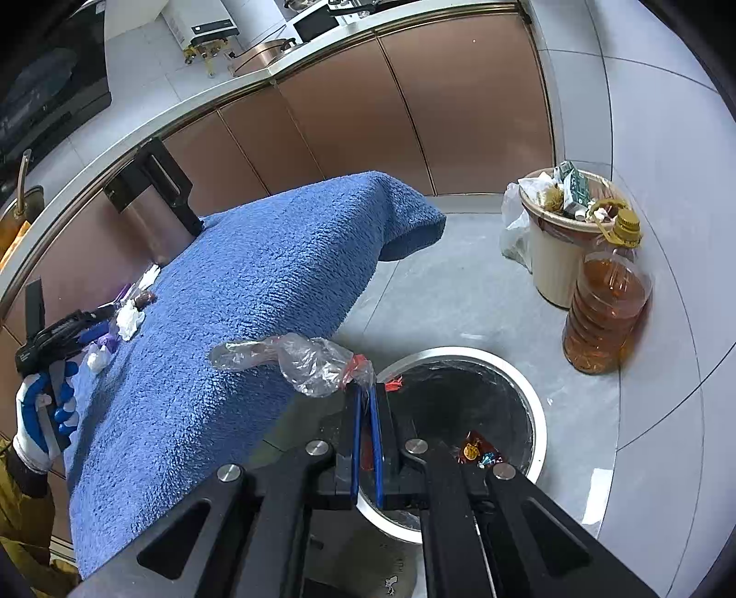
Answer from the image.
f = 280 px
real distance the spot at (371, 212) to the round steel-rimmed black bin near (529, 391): 27.2 cm
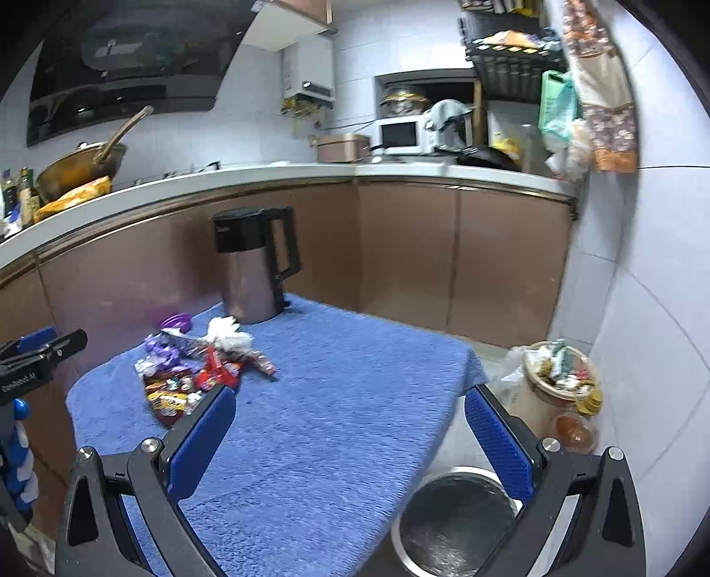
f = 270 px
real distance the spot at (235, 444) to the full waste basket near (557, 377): 82.0 cm
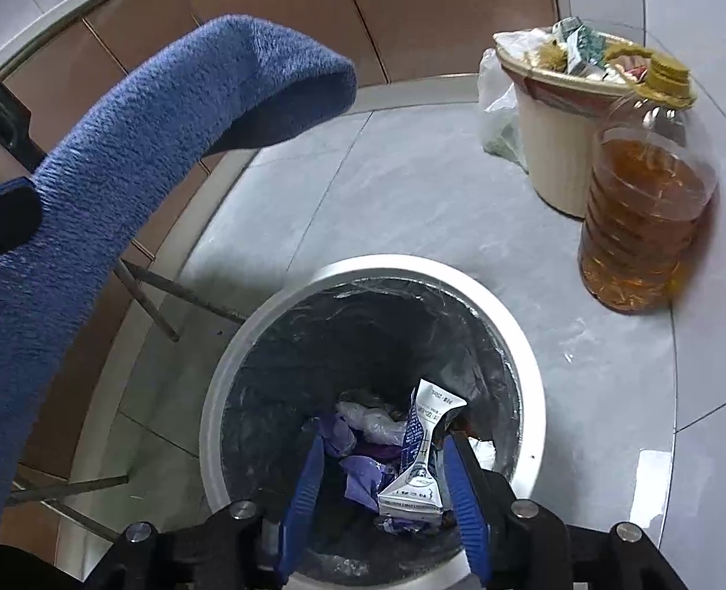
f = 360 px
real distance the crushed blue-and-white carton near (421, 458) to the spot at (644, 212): 34.0 cm
